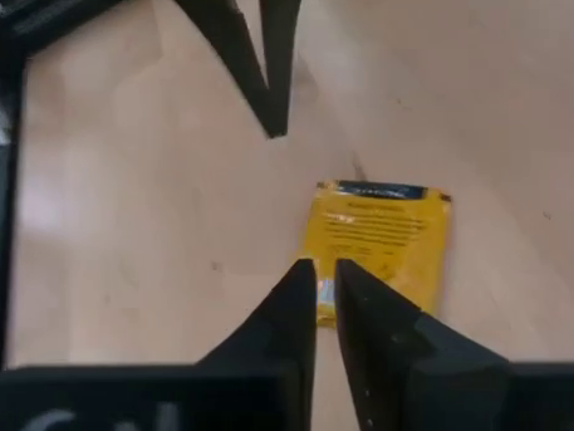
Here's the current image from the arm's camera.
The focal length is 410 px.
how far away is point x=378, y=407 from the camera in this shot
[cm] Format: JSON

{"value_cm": 7.4}

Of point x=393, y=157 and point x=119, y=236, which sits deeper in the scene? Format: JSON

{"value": "point x=119, y=236"}

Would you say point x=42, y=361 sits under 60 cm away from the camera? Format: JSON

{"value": true}

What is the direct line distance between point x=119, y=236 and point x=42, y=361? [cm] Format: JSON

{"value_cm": 8.1}

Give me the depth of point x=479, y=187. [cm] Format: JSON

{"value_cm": 18.8}

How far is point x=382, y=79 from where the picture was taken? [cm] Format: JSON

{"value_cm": 23.4}

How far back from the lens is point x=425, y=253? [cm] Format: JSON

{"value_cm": 17.4}

